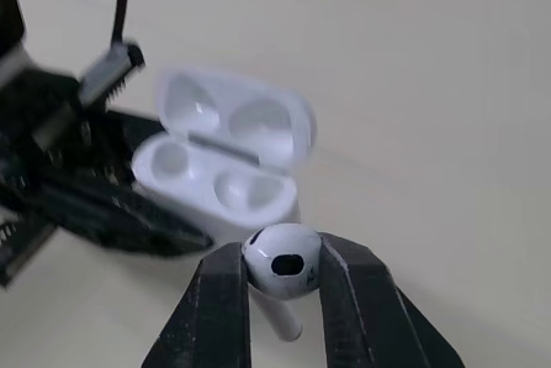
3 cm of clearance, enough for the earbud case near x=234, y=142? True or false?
False
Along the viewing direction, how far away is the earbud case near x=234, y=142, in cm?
13.7 cm, roughly.
